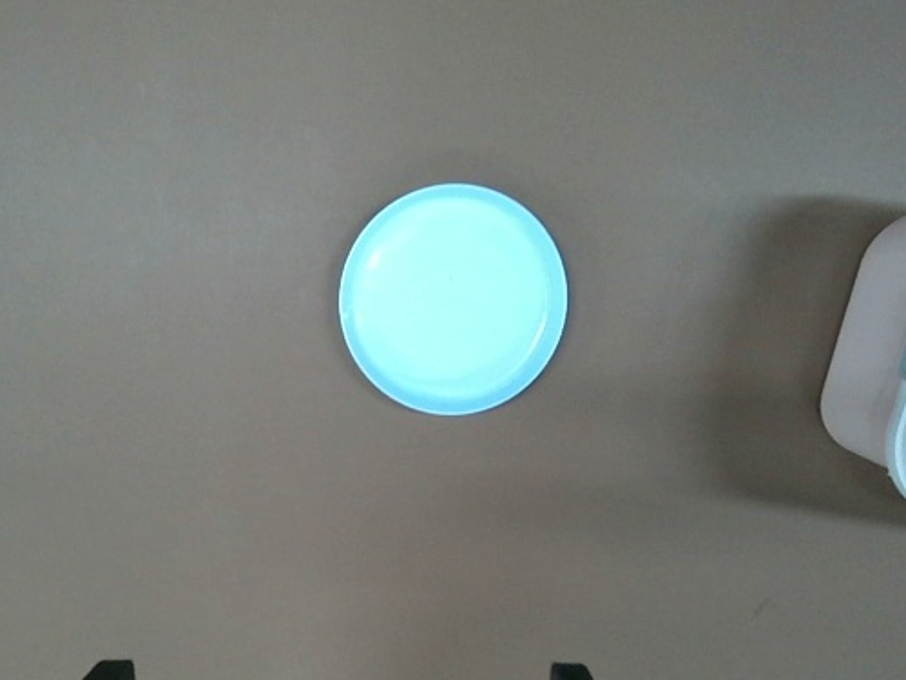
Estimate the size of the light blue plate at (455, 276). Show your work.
Real span ~ 18.5 cm
Edge pixels: (453, 185), (453, 414)
Apparent span = 414 - 185 = 229 px
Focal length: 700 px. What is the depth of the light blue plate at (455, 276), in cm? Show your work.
Distance = focal length * real span / apparent span = 700 * 18.5 / 229 = 56.6 cm
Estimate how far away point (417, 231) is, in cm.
57.3
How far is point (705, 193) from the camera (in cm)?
56.6
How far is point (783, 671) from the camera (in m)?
0.65
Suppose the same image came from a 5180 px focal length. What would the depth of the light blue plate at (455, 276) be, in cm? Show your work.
Distance = focal length * real span / apparent span = 5180 * 18.5 / 229 = 418.5 cm
